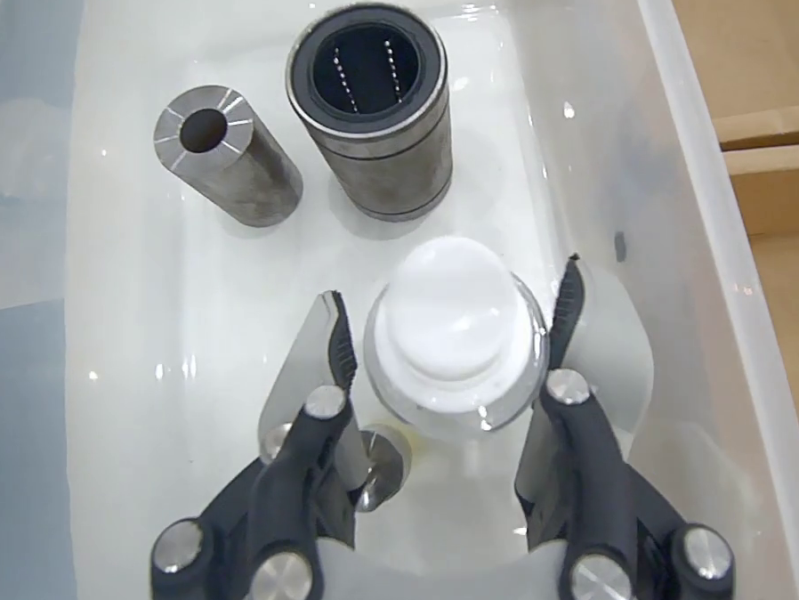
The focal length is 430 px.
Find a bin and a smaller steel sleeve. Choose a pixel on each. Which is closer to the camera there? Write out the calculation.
Bin: pixel (689, 214), depth ≈ 9.6 cm
Smaller steel sleeve: pixel (228, 158), depth ≈ 15.0 cm
Depths: 9.6 < 15.0
Closer to the camera: bin
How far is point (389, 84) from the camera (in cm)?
15.8
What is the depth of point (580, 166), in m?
0.164
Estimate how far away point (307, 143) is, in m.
0.206
